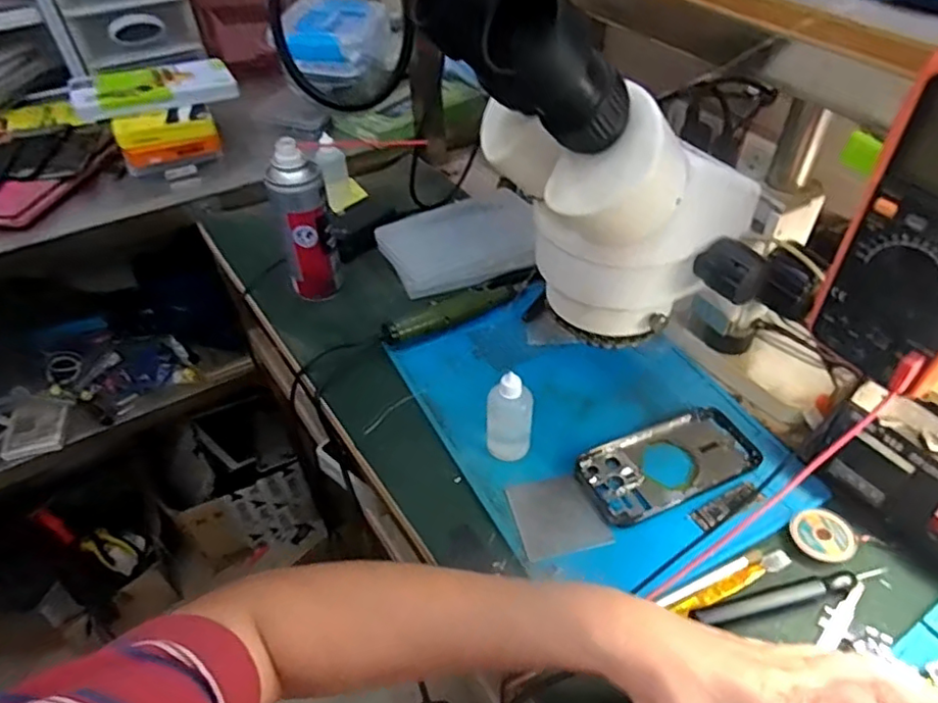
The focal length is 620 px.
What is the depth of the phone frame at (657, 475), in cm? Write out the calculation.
Opposite edges: (590, 495), (738, 429)
Physical size ≈ 13.2 cm
Size in the image = √((738 - 590)² + (495 - 429)²) = 162 px
Distance = focal length · physical size / size in the image = 620 · 13.2 / 162 = 50.5 cm
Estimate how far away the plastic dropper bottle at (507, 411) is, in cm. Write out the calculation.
Opposite edges: (510, 371), (507, 462)
Physical size ≈ 7.1 cm
Size in the image = √((510 - 507)² + (462 - 371)²) = 91 px
Distance = focal length · physical size / size in the image = 620 · 7.1 / 91 = 48.4 cm
